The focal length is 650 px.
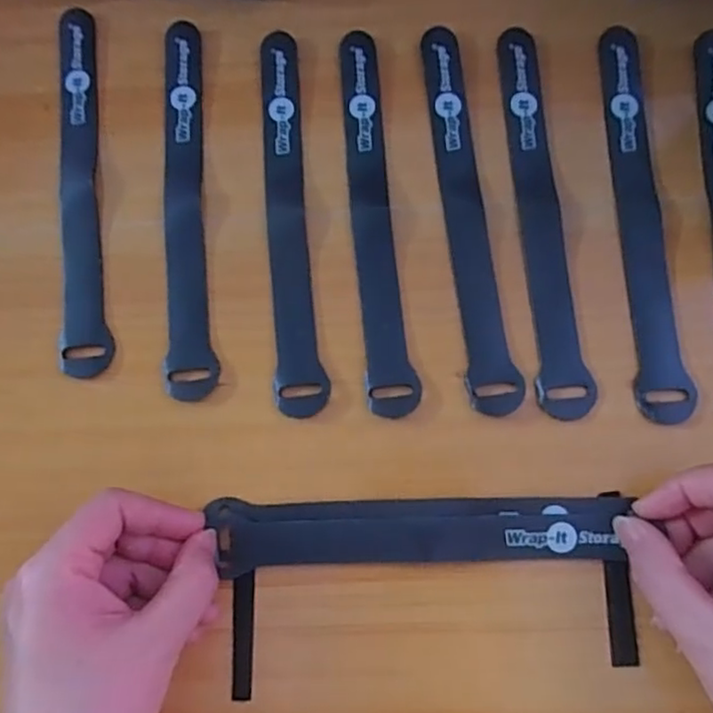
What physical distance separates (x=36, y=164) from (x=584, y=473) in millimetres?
317

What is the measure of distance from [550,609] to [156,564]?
17.0cm

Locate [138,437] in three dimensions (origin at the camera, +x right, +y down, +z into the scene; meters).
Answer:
(-0.103, 0.038, 0.305)

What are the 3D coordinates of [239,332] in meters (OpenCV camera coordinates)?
(-0.057, -0.012, 0.313)

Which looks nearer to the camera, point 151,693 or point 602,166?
point 151,693

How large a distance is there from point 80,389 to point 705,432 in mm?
291

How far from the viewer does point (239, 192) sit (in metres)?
0.334

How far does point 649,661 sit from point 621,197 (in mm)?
214

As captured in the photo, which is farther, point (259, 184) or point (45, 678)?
point (259, 184)

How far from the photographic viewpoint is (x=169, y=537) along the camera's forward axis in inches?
10.66

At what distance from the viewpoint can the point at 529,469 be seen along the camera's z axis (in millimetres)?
290

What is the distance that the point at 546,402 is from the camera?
0.978 feet

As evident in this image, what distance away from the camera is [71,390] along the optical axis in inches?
12.18

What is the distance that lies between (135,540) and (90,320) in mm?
113

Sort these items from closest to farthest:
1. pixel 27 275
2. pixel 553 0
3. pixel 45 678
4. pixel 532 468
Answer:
pixel 45 678
pixel 532 468
pixel 27 275
pixel 553 0

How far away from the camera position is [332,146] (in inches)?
13.33

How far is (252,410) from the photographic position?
0.303 m

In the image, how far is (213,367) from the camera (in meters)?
0.308

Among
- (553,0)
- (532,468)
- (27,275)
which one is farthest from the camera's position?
(553,0)

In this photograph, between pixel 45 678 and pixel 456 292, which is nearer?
pixel 45 678

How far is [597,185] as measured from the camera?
327 mm

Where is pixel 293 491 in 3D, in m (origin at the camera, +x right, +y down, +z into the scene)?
(-0.029, 0.061, 0.295)

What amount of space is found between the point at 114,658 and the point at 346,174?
24.1 cm
